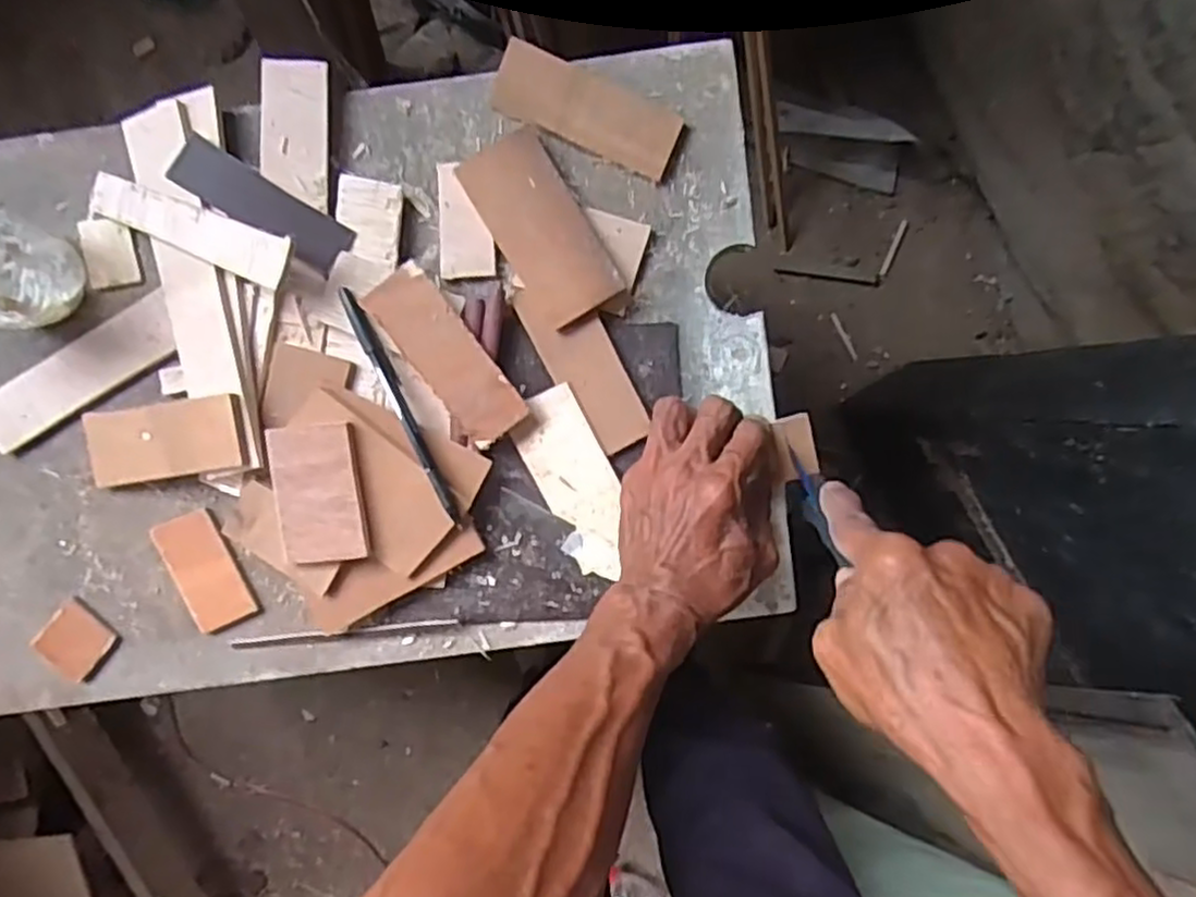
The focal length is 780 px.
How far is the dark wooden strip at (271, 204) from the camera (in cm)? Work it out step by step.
Opposite edges: (179, 149), (348, 251)
Actual size ≈ 11.4 cm
Size in pixels = √((348 - 179)² + (251 - 149)²) = 197 px
Distance = focal length × actual size / size in pixels = 780 × 11.4 / 197 = 45.1 cm
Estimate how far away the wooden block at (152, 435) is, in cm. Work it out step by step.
Opposite edges: (88, 452), (241, 430)
Actual size ≈ 9.2 cm
Size in pixels = √((241 - 88)² + (452 - 430)²) = 155 px
Distance = focal length × actual size / size in pixels = 780 × 9.2 / 155 = 46.3 cm
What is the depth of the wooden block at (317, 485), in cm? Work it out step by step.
Opposite edges: (306, 424), (329, 563)
Actual size ≈ 8.2 cm
Size in pixels = √((329 - 306)² + (563 - 424)²) = 141 px
Distance = focal length × actual size / size in pixels = 780 × 8.2 / 141 = 45.4 cm
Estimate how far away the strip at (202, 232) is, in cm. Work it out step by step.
Opposite edges: (90, 196), (286, 266)
Actual size ≈ 12.0 cm
Size in pixels = √((286 - 90)² + (266 - 196)²) = 208 px
Distance = focal length × actual size / size in pixels = 780 × 12.0 / 208 = 45.0 cm
